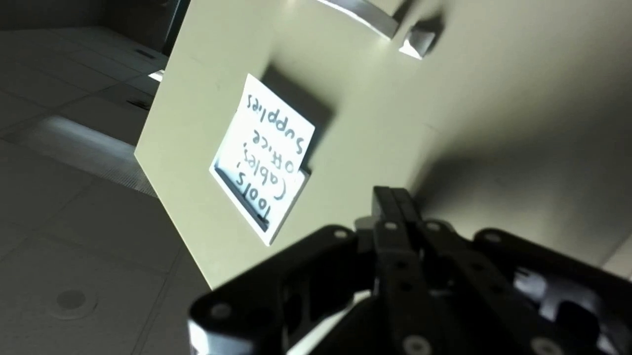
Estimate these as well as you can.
<question>The spot at pixel column 72, row 214 — depth? Measure in m.</question>
<answer>1.53</answer>
<question>Depth of the spot at pixel column 167, row 262 from the viewer? Measure in m.</question>
<answer>1.57</answer>
<question>I'd like the distance from the camera to the spot at pixel column 51, row 109. Measure in m.</question>
<answer>2.01</answer>
<question>How far into the scene is the spot at pixel column 77, row 272, counting from the camera? Measure in m.</question>
<answer>1.34</answer>
<question>Find the distance between the spot at pixel column 7, row 192 and the camera. Measure in m.</question>
<answer>1.47</answer>
<question>I'd like the distance from the camera to the spot at pixel column 73, row 173. Measure in m.</question>
<answer>1.72</answer>
<question>Find the depth of the spot at pixel column 102, row 199. Measure in m.</question>
<answer>1.67</answer>
